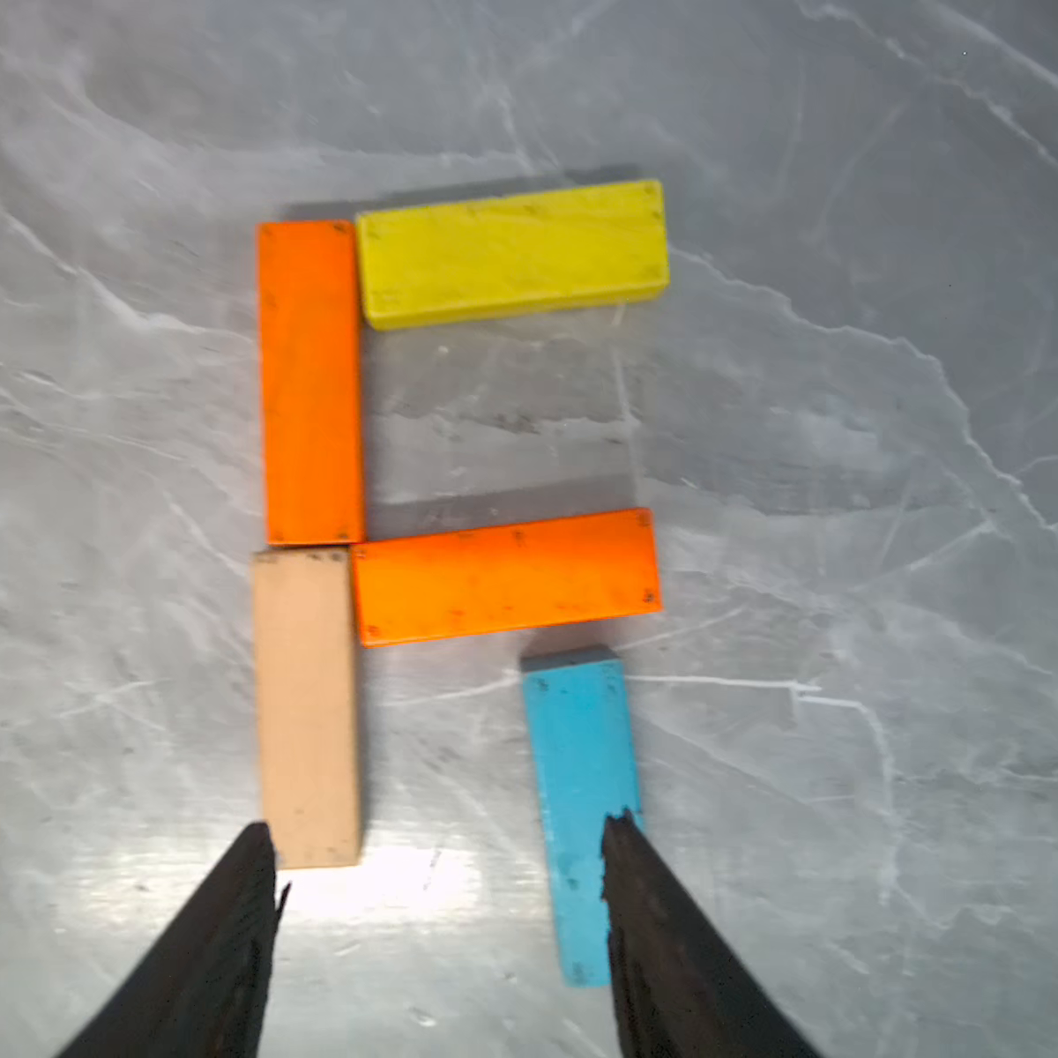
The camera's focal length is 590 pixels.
How much distance separates the camera from the yellow top bar located at x=510, y=250? In cm, please. Leave out the unit.
17.5
How much distance separates the camera from the orange spine plank located at x=309, y=384? In cm, please. Leave out the unit.
17.8
How much distance separates the camera from the teal side plank located at x=575, y=752? In cm, please. Leave out the unit.
17.8
How much distance separates the camera from the tan spine plank located at x=306, y=705? In cm, please. Leave out the unit.
17.9
